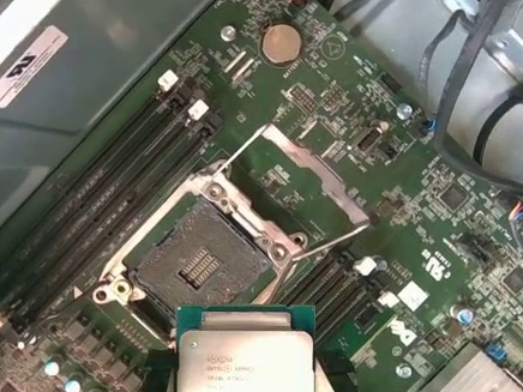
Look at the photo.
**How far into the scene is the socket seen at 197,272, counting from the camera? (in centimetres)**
25.2cm

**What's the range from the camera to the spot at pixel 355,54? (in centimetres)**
25.7cm

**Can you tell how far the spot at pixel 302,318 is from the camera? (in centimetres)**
15.3cm

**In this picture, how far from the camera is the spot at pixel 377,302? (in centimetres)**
25.9cm

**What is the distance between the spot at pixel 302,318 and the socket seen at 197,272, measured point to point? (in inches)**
4.3in

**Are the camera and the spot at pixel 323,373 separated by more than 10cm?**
Yes

